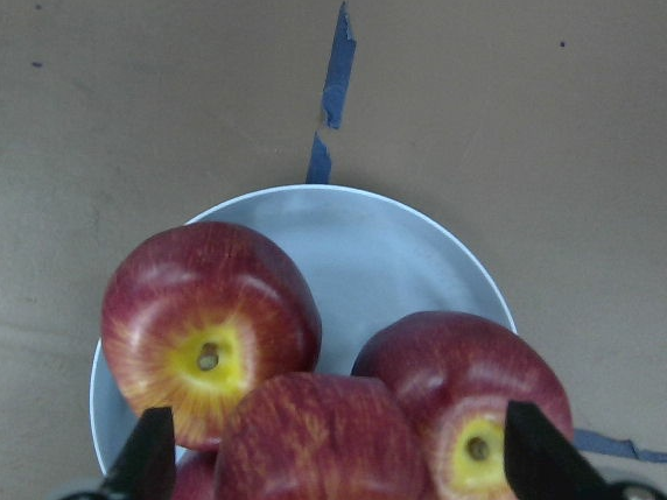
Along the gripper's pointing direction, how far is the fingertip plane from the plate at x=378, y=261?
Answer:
around 7.9 cm
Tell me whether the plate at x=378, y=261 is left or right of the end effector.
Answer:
right
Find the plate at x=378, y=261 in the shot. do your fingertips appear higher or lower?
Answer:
lower
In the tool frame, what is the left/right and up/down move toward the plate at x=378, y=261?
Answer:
right by 2.3 cm / up by 3.4 cm
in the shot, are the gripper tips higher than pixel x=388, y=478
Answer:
yes
